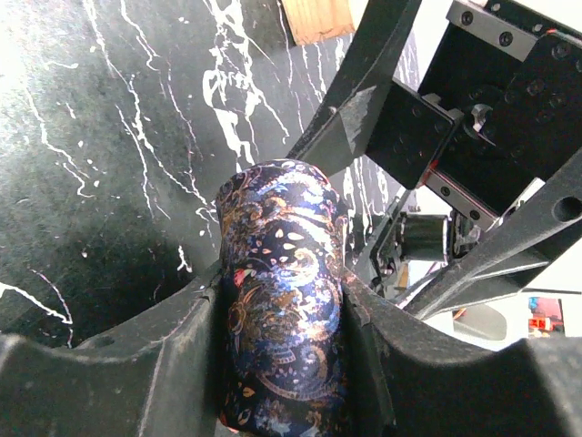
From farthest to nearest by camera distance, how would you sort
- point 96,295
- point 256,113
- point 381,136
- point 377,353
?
point 256,113 → point 381,136 → point 96,295 → point 377,353

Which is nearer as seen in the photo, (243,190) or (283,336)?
(283,336)

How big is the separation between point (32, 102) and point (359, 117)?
0.146 metres

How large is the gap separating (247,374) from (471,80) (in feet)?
0.569

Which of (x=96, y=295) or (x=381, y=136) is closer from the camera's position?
(x=96, y=295)

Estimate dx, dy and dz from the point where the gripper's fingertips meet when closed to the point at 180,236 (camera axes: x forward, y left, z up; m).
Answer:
(0.051, 0.052, 0.010)

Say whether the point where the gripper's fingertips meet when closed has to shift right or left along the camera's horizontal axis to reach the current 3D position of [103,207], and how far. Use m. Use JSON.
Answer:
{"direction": "left", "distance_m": 0.074}

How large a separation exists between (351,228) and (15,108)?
30.9 centimetres

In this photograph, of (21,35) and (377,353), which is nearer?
(377,353)

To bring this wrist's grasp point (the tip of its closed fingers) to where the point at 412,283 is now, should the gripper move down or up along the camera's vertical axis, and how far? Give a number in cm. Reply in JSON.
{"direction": "down", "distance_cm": 7.8}

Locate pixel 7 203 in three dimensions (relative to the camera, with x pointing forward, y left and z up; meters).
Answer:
(0.132, 0.097, 0.005)

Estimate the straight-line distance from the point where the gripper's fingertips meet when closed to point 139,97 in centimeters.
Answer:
10.3

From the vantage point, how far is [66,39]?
15.0 cm

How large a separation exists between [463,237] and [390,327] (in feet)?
1.394

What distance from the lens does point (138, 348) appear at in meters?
0.065

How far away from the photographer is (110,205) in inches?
6.54

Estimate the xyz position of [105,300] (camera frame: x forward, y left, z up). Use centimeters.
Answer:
(16.3, 7.8, -3.5)

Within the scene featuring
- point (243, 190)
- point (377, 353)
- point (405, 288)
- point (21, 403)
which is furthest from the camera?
point (405, 288)

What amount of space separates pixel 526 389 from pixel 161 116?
189 mm

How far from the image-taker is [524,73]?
15.8 centimetres

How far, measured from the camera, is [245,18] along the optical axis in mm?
249

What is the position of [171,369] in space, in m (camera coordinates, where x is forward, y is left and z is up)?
(0.068, 0.021, -0.026)

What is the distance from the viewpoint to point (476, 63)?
0.609 ft

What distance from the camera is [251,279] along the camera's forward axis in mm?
100

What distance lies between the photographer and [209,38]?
22.1 cm

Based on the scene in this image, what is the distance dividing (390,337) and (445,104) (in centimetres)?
16.4

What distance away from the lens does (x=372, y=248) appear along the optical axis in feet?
1.474
